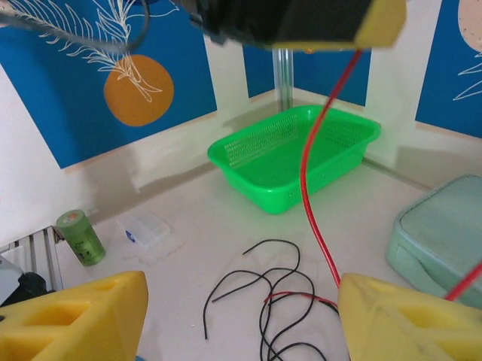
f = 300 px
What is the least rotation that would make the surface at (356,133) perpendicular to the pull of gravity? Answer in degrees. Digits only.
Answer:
80
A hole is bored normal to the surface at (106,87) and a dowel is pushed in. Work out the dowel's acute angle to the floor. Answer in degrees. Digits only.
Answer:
0
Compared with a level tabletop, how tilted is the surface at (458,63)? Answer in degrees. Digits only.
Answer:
90
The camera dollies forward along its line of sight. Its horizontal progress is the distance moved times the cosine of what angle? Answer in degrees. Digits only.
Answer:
35
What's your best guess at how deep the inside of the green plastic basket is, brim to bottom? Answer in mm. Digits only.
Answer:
93
